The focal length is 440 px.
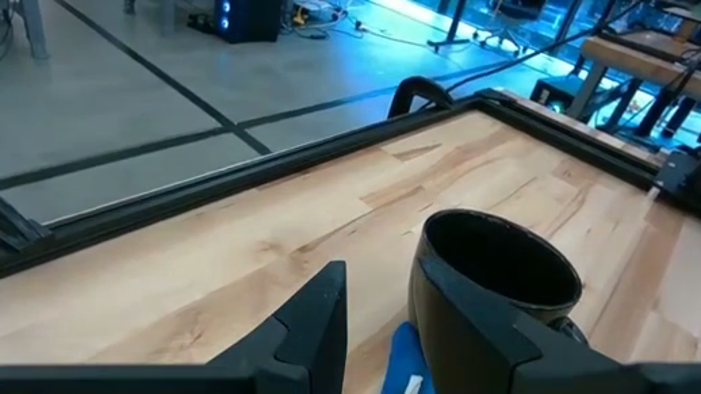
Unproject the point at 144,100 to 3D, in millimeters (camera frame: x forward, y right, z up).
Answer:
(2394, -1145, 532)

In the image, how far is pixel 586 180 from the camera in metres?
0.663

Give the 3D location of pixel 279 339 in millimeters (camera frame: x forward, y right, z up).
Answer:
(65, -11, -21)

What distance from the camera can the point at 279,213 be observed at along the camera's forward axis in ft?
1.430

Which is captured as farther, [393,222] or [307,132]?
[307,132]

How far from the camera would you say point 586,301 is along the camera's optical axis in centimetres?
43.0

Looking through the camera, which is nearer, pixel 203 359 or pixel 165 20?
pixel 203 359

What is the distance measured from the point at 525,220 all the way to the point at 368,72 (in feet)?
10.788

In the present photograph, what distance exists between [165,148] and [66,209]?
0.578 meters

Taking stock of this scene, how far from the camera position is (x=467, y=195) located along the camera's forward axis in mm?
550

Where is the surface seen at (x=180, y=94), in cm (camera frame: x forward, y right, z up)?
(256.0, -100.3, 60.7)

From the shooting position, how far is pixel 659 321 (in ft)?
1.409

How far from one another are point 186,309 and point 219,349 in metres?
0.044

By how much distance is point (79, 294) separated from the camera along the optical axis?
307mm

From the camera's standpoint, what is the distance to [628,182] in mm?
692

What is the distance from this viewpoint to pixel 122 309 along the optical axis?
306 millimetres

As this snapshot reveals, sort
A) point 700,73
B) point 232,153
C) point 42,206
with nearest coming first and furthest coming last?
point 42,206, point 700,73, point 232,153

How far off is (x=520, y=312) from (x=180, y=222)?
365 mm

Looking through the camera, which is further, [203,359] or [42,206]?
[42,206]

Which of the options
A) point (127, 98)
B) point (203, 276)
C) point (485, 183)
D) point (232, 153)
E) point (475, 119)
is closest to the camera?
point (203, 276)

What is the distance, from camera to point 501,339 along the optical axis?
2.58 inches

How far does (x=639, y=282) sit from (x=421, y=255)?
1.057ft

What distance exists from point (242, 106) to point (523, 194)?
226.5cm
